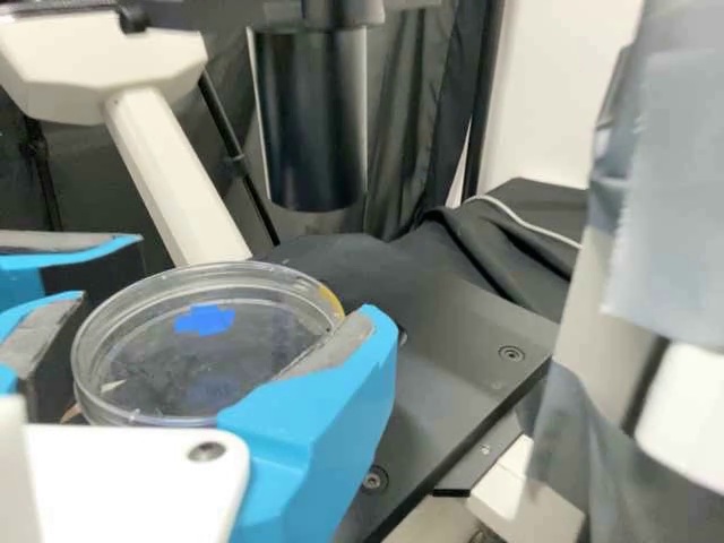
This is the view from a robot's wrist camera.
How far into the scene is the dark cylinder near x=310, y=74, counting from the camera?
~18.1 cm.
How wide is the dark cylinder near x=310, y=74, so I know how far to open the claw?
~4.2 cm.
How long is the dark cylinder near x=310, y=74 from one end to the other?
~6.8 cm.
